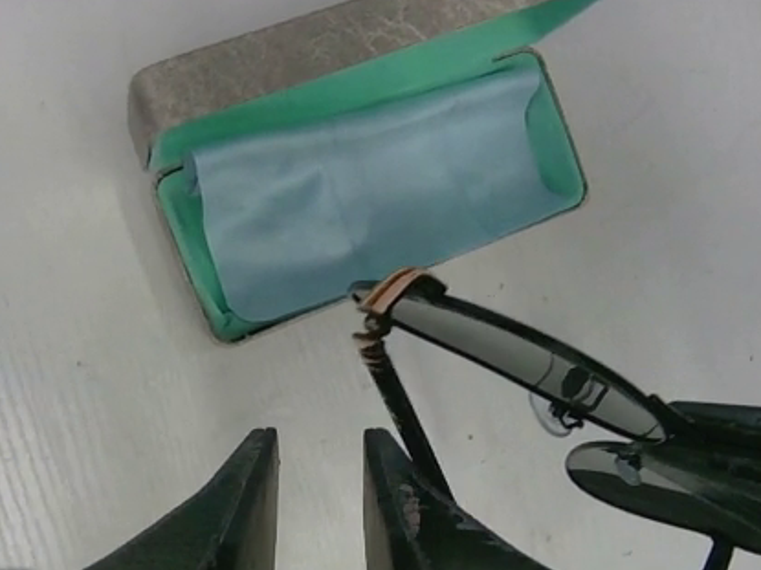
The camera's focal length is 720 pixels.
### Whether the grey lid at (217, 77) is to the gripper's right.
No

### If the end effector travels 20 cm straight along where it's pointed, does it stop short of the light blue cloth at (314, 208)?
No

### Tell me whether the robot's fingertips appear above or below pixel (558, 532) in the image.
Above

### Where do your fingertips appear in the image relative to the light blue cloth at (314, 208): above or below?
Below

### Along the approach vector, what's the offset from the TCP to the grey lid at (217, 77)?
9.0 cm

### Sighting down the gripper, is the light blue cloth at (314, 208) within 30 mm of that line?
No

